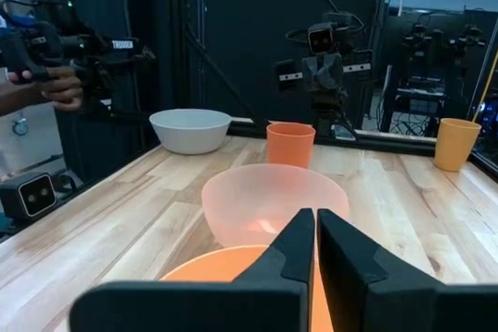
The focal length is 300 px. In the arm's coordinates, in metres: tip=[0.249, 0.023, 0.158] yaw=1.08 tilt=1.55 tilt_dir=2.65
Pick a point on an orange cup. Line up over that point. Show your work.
Orange cup: at (290, 136)
Going straight down, the gripper lands: below the image
Error right in the image ≈ 0.001 m
Error up in the image ≈ 0.367 m
Image right, in the arm's axes = (cos(yaw), sin(yaw)) = (cos(1.08), sin(1.08)) = (0.471, 0.882)
Image up, in the arm's axes = (-sin(yaw), cos(yaw)) = (-0.882, 0.471)
Move = error right × image right + error up × image up = 0.001 × (0.471, 0.882) + 0.367 × (-0.882, 0.471) = (-0.323, 0.174) m
New position = tip + move = (0.249, 0.023) + (-0.323, 0.174) = (-0.074, 0.197) m
Distance to move = √((-0.323)² + 0.174²) = 0.367 m
Lined up already (within 0.02 m)? 0.367 ≥ 0.02, so no
